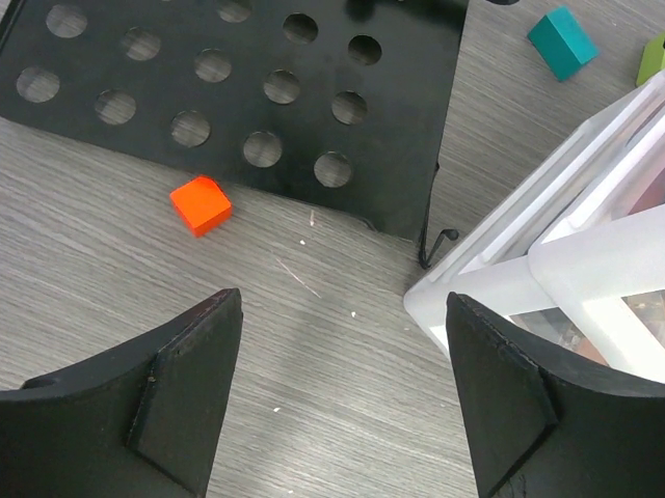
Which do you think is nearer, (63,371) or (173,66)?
(63,371)

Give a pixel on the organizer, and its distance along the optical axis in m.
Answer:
[638, 239], 0.124 m

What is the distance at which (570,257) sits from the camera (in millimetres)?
149

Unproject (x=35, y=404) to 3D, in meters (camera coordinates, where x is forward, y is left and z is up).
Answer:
(0.055, 0.036, -0.019)

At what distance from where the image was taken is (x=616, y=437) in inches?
2.12

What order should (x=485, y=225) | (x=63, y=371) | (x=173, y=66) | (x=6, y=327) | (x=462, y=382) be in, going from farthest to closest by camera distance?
(x=485, y=225) > (x=173, y=66) > (x=6, y=327) > (x=462, y=382) > (x=63, y=371)

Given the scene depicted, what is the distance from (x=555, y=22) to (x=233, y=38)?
252 mm

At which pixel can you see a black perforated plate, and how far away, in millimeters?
[221, 93], 271 millimeters

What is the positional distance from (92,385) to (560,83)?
0.404m

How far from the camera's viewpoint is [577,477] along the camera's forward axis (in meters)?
0.064

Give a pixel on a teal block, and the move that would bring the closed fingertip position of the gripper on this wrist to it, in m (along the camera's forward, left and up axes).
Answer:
(563, 42), offset (0.196, -0.179, 0.183)

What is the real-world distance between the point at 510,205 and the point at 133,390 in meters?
0.285

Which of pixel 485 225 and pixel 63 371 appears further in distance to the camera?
pixel 485 225

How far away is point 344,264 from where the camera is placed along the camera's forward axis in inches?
11.34

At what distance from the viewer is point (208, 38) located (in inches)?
10.92

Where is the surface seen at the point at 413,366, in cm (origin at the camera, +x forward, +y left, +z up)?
(28.2, -5.1, -7.5)

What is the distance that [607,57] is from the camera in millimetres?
384

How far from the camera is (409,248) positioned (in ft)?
0.986

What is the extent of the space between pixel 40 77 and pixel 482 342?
0.916 ft

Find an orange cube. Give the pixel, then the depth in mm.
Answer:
(201, 203), 254 mm

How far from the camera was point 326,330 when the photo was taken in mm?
276
